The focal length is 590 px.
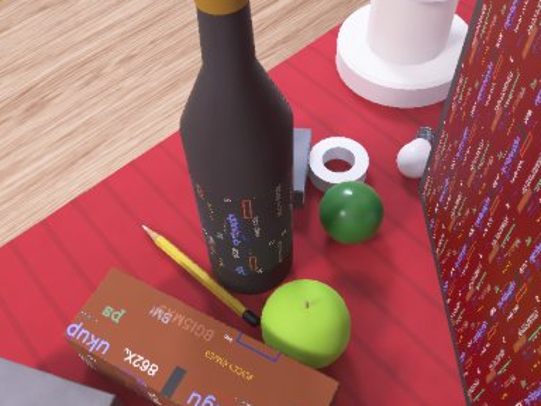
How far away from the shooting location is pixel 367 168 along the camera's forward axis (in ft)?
1.886

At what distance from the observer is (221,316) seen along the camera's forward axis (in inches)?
20.21

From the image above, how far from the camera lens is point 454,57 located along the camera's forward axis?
63.2cm

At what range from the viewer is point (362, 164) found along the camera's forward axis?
57.8 cm

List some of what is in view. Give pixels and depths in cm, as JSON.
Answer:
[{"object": "bottle", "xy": [237, 136], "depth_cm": 35.8}]

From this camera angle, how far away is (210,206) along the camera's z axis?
0.418m

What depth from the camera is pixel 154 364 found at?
419 mm

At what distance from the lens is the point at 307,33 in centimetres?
166.9

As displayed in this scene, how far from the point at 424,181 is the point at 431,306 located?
0.374 ft

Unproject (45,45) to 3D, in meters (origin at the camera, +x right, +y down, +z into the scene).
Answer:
(-0.655, -0.459, 1.683)

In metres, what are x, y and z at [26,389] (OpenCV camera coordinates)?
(-0.182, 0.140, 0.429)

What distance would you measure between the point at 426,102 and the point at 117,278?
0.370 meters

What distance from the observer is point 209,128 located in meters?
0.359
